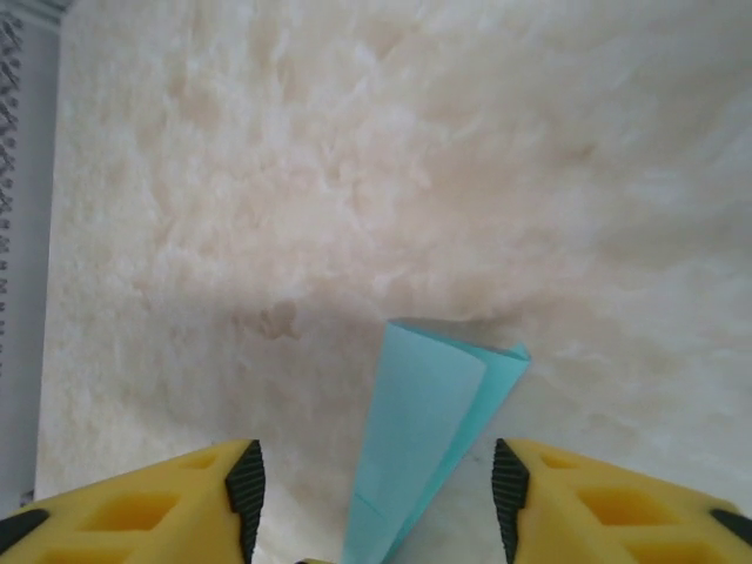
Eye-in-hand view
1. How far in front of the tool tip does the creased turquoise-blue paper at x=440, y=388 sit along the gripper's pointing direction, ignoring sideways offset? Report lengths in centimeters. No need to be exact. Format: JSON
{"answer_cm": 12}
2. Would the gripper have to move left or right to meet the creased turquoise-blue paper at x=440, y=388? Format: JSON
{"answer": "right"}
